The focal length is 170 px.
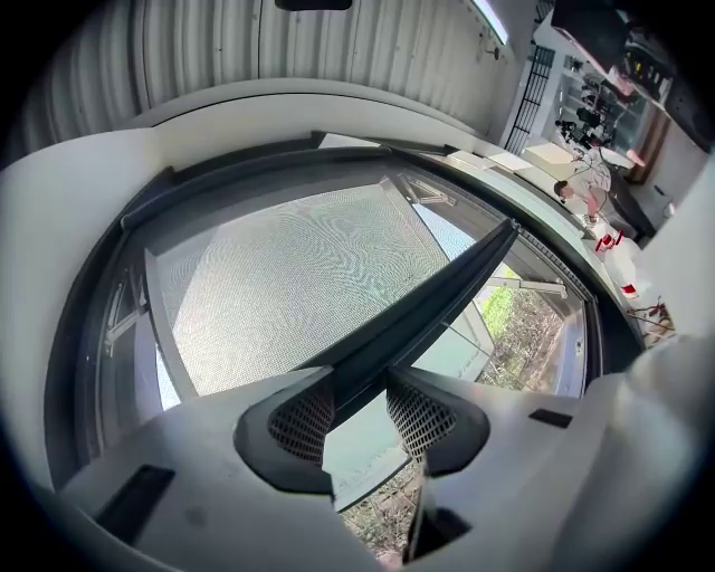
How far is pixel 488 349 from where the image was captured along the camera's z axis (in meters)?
0.487

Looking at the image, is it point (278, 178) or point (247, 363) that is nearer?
point (247, 363)

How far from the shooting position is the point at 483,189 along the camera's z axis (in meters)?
0.362

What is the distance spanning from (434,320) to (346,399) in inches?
3.58

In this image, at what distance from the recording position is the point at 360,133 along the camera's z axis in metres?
1.057

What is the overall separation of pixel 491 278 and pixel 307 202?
605 mm

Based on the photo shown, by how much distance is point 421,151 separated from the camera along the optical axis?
1.480 m

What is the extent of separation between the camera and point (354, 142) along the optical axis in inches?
25.20

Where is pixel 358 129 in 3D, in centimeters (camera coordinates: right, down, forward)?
(-1.9, -119.5, 101.9)

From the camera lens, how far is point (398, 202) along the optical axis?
0.574 m

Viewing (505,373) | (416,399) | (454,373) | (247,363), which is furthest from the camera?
(505,373)

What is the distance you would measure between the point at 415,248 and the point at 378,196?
241mm

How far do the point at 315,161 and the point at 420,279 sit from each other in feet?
1.546

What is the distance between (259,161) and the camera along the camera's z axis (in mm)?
332

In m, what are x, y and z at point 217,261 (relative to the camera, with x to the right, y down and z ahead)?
(-0.347, -0.055, 0.334)

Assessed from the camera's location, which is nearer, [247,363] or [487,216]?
[247,363]

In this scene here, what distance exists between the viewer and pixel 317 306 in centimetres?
38.3

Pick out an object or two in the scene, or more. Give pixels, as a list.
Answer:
- grey mesh window screen [289,280]
